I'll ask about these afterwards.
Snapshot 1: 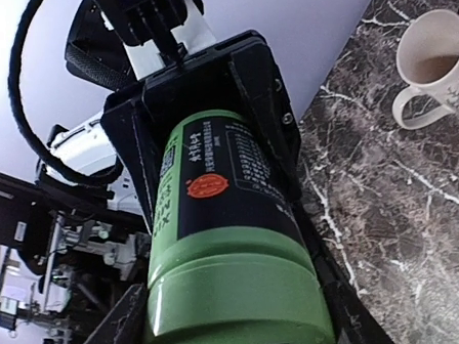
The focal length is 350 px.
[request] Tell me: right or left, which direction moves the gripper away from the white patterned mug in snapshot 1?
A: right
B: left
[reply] B
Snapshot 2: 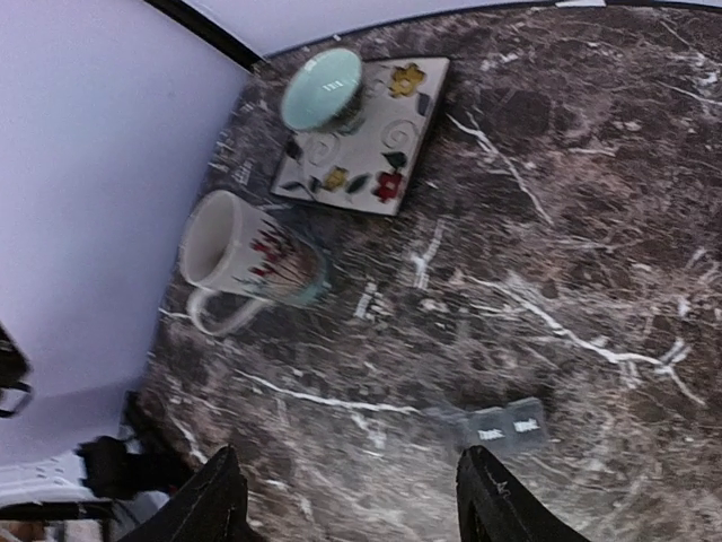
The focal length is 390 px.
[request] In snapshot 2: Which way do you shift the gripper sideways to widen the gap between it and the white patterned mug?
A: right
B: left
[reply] A
